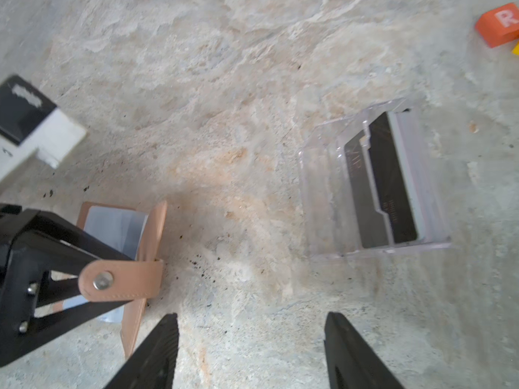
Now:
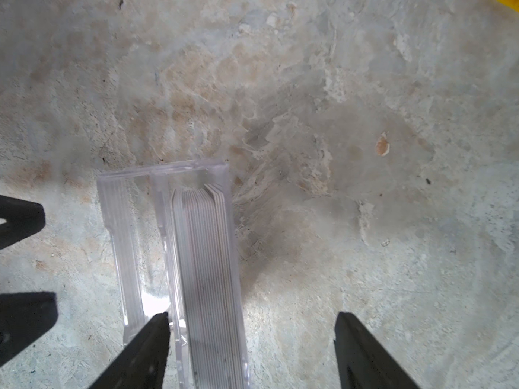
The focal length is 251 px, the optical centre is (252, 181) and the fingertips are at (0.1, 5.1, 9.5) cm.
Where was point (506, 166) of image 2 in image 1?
out of view
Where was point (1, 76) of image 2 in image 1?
[223, 103]
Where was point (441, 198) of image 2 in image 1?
out of view
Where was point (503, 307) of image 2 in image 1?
out of view
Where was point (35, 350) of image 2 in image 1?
[214, 285]
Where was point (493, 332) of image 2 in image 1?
out of view
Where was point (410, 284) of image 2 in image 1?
out of view
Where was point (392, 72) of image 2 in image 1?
[467, 89]
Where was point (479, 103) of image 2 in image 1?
out of view
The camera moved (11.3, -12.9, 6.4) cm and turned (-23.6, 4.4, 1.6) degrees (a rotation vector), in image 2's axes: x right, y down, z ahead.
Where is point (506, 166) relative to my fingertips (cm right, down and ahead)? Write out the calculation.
Same point in image 1: out of view, so can't triangulate
Estimated depth ≈ 14.4 cm
Right of the camera = (x - centre x) · depth / focal length = (506 - 252) · 14.4 / 251 = 14.6 cm
Down from the camera = (y - centre y) · depth / focal length = (166 - 181) · 14.4 / 251 = -0.9 cm
Offset = (right, down, depth) - fingertips = (14.6, -0.9, 14.4) - (0.1, 5.1, 9.5) = (14.5, -6.0, 4.9) cm
If I closed now, would that point be between the fingertips? no
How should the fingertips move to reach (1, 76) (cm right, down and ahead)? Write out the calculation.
Same point in image 1: (223, 103)
Lens distortion: small
Corrected for the turn = (223, 103) rotated by (23.6, -4.4, -1.6) degrees = (188, -37)
Shift in x = 188 - 1 = 187 px
Pixels from centre = 188 - 252 = -64 px
Depth = (focal length · move right - pixels from centre · move ahead) / shift = (251 · 11.3 - (-64) · 6.4) / 187 = (2836.3 - (-409.6)) / 187 = 3245.9 / 187 = 17.4 cm
Right of the camera ≈ -17.4 cm
Down from the camera ≈ -6.8 cm
Offset = (right, down, depth) - fingertips = (-17.4, -6.8, 17.4) - (0.1, 5.1, 9.5) = (-17.5, -11.9, 7.9) cm
If I closed now, would that point be between the fingertips? no
